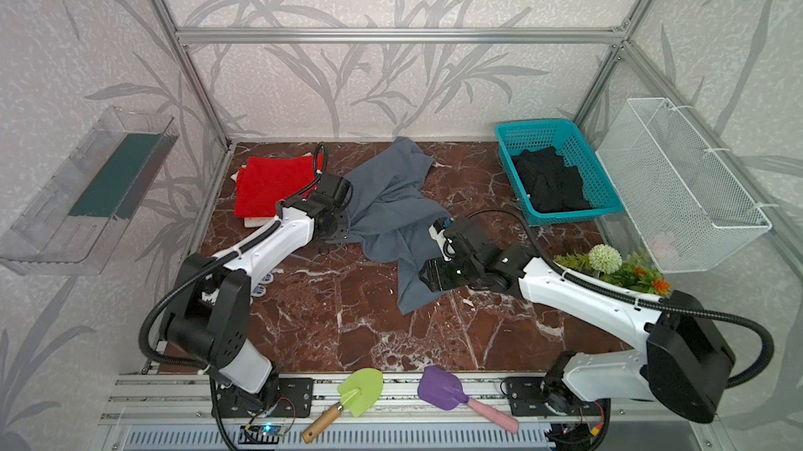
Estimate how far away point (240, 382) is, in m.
0.588
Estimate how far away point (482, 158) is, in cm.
119.7
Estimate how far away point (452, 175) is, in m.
1.159
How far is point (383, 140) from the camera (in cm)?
127.2
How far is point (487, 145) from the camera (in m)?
1.246
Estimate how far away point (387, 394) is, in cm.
76.5
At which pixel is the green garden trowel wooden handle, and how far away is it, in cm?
(359, 391), 74.9 cm
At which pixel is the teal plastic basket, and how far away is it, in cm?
(556, 175), 110.8 cm
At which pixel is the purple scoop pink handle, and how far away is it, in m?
(440, 388), 0.750 m
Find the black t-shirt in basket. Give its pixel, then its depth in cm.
(537, 174), 107.4 cm
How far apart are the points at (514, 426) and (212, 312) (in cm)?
62.5
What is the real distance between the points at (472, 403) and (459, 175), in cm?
62.8
